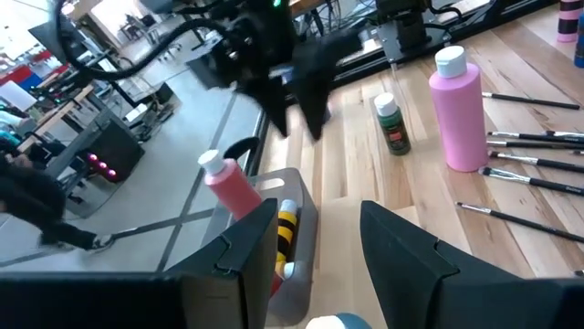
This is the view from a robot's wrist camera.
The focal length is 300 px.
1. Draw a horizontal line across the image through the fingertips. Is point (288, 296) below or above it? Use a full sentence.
In the image, point (288, 296) is below the fingertips.
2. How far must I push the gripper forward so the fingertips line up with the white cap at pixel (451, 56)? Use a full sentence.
The approach depth from the fingertips to the white cap at pixel (451, 56) is about 22.5 cm.
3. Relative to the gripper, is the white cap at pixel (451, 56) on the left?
no
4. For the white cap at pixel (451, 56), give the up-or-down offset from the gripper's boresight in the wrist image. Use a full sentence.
Relative to where the jaws point in the wrist view, the white cap at pixel (451, 56) is 6.0 cm up.
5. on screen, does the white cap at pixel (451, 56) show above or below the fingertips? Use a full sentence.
In the photo, the white cap at pixel (451, 56) is above the fingertips.
